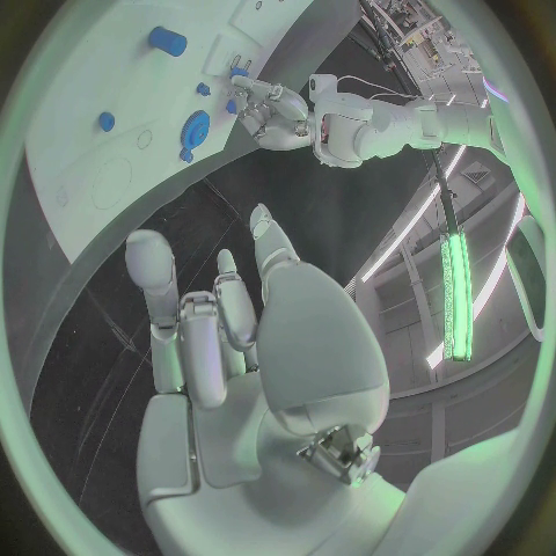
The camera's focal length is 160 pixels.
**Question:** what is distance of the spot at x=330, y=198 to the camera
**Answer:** 99.3 cm

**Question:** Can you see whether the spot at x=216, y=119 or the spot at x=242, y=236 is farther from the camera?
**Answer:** The spot at x=242, y=236

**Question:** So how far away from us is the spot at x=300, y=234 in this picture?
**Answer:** 113.3 cm

